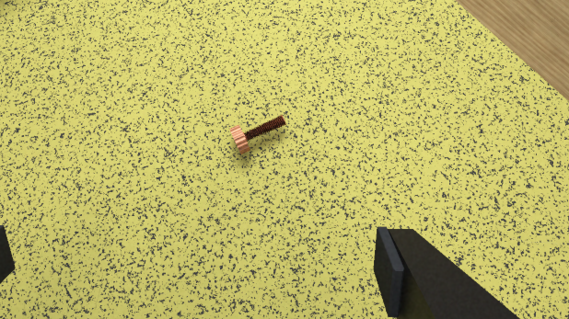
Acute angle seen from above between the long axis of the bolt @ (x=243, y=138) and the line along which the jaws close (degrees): 25°
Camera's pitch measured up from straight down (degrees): 14°
